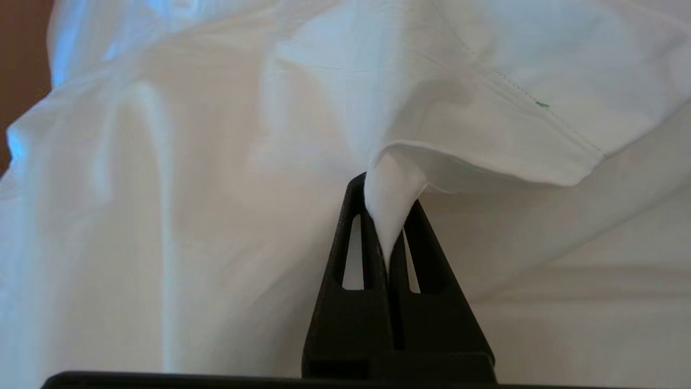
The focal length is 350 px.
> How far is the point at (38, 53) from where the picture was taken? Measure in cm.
about 173.0 centimeters
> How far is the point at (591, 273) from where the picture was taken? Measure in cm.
about 14.0 centimeters
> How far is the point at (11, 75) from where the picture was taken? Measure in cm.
about 169.9 centimeters
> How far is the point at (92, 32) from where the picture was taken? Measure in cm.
about 68.8 centimeters
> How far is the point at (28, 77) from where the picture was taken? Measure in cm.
about 174.0 centimeters
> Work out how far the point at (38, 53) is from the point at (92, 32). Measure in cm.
about 152.5 centimeters
